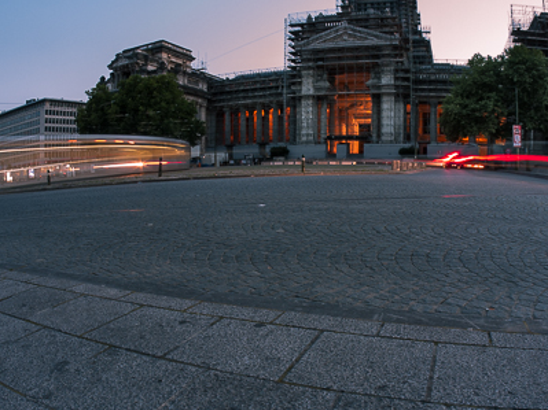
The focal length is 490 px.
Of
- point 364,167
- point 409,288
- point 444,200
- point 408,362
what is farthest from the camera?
point 364,167

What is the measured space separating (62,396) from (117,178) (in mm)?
35664

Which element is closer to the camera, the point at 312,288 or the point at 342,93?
the point at 312,288

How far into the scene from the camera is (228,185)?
2116cm

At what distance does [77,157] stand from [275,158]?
33677 mm

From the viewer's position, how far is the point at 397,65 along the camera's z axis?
7803 centimetres

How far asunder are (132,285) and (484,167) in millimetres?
39307

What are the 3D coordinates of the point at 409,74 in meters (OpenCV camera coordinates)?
(21.43, -20.16, 77.16)

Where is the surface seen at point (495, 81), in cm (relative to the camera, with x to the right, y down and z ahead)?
(2046, -1132, 4473)

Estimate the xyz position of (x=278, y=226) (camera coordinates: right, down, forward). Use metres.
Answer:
(0.09, 0.41, 8.72)

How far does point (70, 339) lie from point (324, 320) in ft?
6.17

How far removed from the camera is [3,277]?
582 cm

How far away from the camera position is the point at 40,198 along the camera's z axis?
21.4 metres

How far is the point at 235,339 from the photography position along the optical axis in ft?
11.1

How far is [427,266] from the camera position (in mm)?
5495

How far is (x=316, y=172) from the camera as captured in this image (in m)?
34.7

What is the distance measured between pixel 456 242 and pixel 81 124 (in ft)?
250

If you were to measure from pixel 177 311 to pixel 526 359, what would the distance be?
2.66 metres

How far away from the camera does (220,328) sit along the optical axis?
3.60 metres

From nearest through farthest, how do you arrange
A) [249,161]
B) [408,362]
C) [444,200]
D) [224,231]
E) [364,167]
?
[408,362] → [224,231] → [444,200] → [364,167] → [249,161]

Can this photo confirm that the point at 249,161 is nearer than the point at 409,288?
No

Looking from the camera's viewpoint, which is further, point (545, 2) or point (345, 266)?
point (545, 2)

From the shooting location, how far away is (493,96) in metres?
44.0
